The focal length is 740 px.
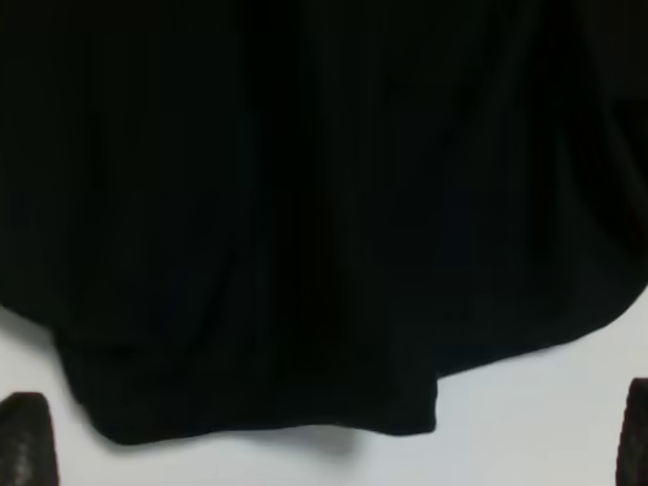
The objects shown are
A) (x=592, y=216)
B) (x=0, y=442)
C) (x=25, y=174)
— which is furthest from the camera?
(x=592, y=216)

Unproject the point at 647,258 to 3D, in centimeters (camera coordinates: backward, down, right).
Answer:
(-26.9, 0.5, 11.5)

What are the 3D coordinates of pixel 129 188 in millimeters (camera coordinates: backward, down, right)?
(-206, -15, -54)

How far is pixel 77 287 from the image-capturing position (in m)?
0.20

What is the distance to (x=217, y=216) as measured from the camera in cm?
22.0

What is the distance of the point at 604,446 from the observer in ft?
0.97

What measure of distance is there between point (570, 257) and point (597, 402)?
6.7 centimetres

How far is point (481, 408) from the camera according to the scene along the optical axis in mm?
272

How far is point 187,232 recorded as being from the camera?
21.6 centimetres

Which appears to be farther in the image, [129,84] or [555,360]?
[555,360]

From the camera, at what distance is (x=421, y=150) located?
244mm

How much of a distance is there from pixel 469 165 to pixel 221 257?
0.09m

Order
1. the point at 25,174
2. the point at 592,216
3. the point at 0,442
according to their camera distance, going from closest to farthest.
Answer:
the point at 0,442 → the point at 25,174 → the point at 592,216

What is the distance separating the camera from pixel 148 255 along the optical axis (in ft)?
0.70

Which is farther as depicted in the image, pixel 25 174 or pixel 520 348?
pixel 520 348

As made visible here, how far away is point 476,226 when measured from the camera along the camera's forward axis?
0.841ft

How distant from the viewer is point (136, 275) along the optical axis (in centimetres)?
21.2

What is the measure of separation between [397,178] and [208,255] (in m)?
0.07

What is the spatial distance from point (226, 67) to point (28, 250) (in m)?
0.07

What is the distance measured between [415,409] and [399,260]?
0.171 ft

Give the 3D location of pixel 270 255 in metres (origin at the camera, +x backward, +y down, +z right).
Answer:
(-0.227, 0.004, -0.016)

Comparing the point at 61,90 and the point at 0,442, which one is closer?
the point at 0,442
